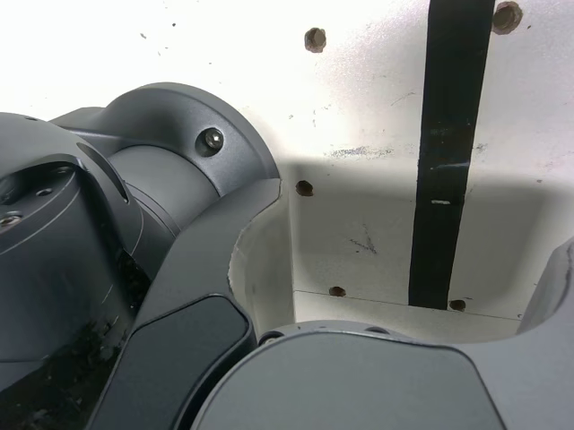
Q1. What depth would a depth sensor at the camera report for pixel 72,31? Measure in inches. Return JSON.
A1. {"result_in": 6.4}

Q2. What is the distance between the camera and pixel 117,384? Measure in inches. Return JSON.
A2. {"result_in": 2.4}

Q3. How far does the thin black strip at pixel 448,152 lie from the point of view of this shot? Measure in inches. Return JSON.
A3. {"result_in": 5.6}

